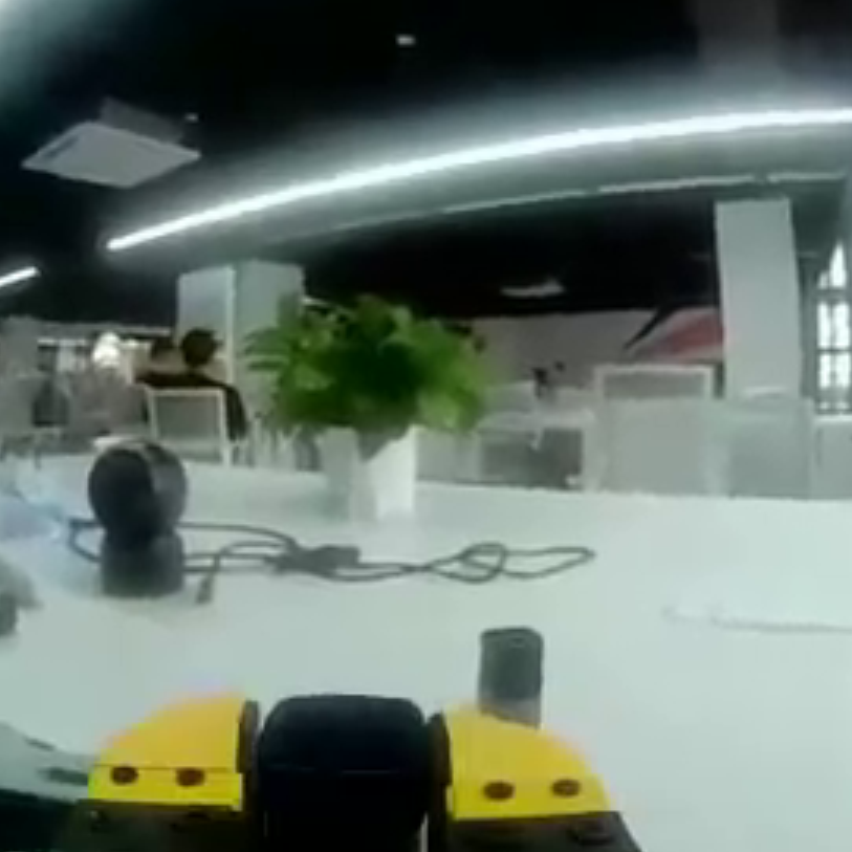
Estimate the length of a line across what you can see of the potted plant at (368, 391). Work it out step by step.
Actual size ≈ 23.4 cm
Edge pixels: (316, 436), (447, 324)
Size in pixels = √((447 - 316)² + (436 - 324)²) = 172 px
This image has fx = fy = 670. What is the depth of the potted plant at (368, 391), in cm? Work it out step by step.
Depth = focal length × actual size / size in pixels = 670 × 23.4 / 172 = 91.2 cm
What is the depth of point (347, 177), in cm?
403.9
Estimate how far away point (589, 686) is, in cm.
36.7
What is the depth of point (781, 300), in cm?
403.9
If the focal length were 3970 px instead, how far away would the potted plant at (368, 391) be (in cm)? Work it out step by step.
Depth = focal length × actual size / size in pixels = 3970 × 23.4 / 172 = 540.1 cm
